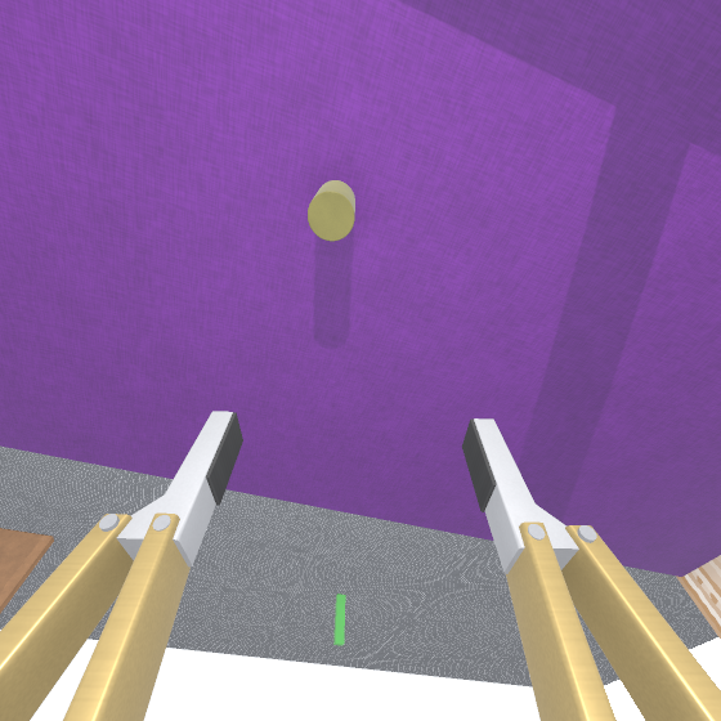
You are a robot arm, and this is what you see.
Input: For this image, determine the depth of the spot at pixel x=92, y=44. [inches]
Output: About 11.4 inches
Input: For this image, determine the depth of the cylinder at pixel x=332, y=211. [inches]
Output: About 11.5 inches
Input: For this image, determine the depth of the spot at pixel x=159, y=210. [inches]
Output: About 14.2 inches
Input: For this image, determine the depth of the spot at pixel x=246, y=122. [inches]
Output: About 12.6 inches
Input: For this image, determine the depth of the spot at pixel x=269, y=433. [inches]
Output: About 21.4 inches
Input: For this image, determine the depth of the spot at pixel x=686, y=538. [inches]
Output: About 28.3 inches
